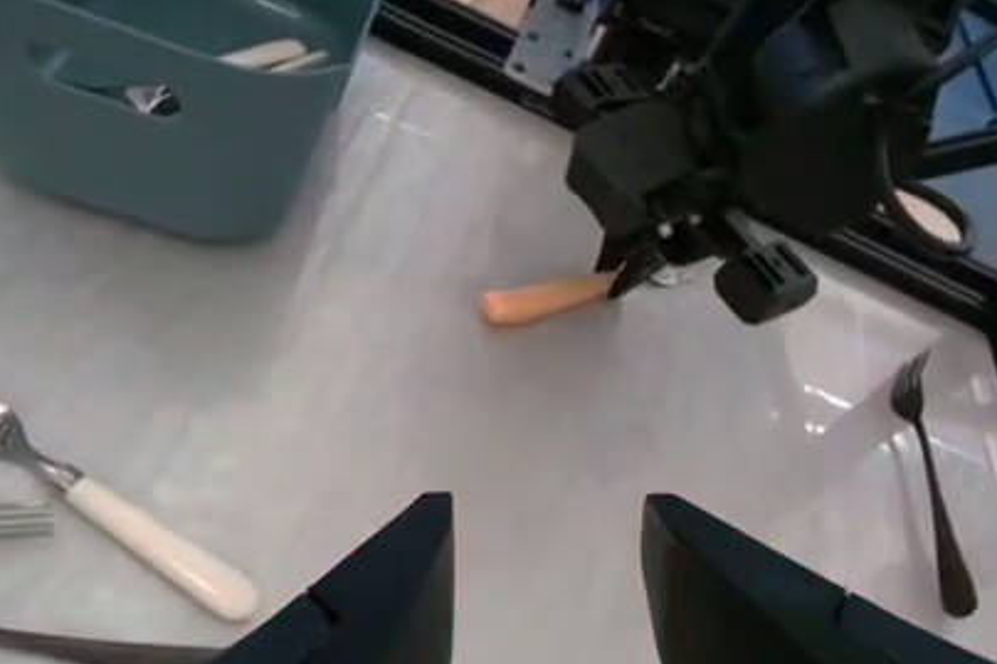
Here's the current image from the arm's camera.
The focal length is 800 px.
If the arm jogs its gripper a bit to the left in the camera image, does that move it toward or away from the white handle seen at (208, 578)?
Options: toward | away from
toward
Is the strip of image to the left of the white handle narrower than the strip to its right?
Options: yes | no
yes
